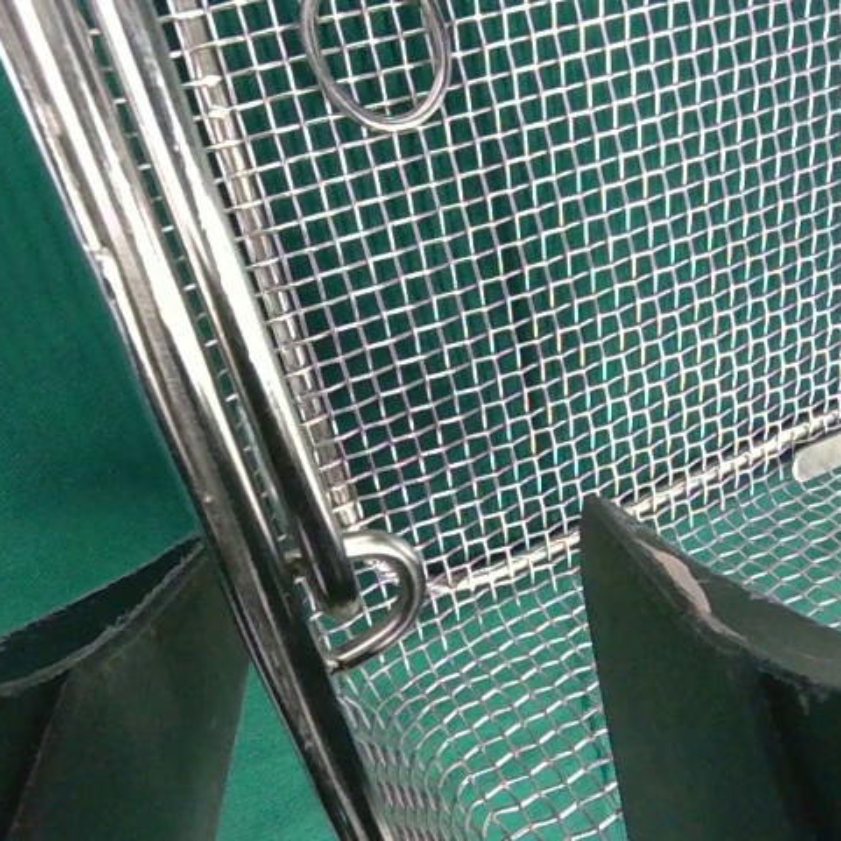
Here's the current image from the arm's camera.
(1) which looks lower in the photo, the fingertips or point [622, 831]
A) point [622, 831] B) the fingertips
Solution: A
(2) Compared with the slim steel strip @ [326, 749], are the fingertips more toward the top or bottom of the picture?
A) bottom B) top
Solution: B
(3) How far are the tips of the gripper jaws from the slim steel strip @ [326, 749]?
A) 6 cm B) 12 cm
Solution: A
